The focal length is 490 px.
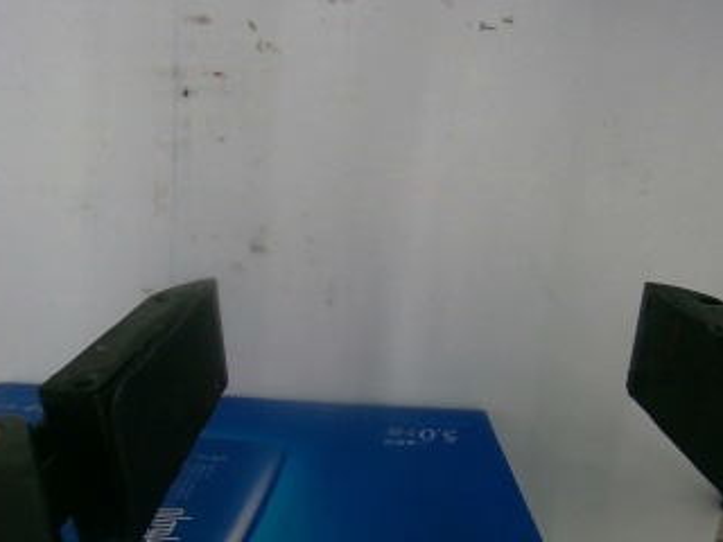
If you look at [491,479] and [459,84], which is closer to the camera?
[491,479]

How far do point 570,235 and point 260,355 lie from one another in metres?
0.161

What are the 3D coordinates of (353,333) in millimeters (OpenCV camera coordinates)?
(-4, 30, 241)

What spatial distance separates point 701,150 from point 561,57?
0.263 feet

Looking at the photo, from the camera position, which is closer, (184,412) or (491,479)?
(184,412)

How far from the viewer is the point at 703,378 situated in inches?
2.93

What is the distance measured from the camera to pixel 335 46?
0.217 meters

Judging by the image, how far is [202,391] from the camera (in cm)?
8.5

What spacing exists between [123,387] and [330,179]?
0.176 metres

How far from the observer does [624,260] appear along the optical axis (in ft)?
0.763

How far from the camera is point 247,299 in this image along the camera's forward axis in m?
0.239

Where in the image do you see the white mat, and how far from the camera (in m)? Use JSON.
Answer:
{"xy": [407, 170], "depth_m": 0.226}

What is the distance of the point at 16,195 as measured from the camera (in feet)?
0.765

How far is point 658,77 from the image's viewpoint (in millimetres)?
217

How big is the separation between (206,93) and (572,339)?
209 mm

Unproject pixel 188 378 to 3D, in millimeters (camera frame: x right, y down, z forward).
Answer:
(-28, 17, 80)

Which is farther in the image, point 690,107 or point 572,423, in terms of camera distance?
point 572,423

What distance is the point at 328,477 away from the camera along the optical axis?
18.4cm
